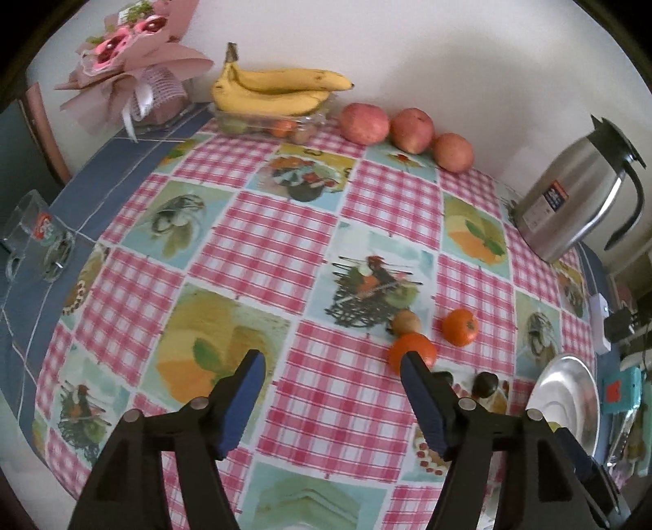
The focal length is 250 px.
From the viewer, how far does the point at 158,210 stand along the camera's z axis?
9.75 inches

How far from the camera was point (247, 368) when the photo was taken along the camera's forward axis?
3.62 inches

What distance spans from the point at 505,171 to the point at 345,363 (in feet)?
1.525

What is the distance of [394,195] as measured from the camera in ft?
0.978

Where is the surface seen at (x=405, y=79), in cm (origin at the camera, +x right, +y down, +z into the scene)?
(12.2, -33.7, 28.9)

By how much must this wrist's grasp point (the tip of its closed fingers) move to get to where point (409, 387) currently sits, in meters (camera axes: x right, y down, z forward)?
(0.034, 0.008, -0.034)

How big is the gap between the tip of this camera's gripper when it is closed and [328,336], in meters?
0.085

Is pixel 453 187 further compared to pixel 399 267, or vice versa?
pixel 453 187

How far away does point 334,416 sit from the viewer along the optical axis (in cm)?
18.5

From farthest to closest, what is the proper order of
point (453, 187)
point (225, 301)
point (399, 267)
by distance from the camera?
point (453, 187) → point (399, 267) → point (225, 301)

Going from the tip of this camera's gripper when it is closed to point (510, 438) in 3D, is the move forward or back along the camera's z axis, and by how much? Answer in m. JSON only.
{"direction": "back", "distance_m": 0.076}

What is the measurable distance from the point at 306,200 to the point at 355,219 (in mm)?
61

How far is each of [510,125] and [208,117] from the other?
554 millimetres

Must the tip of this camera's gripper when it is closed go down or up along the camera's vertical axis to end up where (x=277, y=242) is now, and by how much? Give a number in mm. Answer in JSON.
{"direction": "up", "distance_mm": 80}

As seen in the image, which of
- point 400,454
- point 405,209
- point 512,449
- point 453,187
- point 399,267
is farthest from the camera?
point 453,187

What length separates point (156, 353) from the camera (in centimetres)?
18.3

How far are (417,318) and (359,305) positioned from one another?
0.182ft

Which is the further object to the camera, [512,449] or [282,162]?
[282,162]

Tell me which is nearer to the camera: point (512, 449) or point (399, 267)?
point (512, 449)

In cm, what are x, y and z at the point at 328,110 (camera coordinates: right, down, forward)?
(-0.3, -26.6, 30.8)

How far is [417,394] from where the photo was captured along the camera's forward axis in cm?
8.8

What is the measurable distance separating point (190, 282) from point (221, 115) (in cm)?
26.3

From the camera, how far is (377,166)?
0.322 m

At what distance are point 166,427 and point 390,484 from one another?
193 millimetres

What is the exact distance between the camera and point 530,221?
29.7cm

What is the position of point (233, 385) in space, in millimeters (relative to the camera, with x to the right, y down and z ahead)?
(-35, 36, 81)

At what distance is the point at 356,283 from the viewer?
241 millimetres
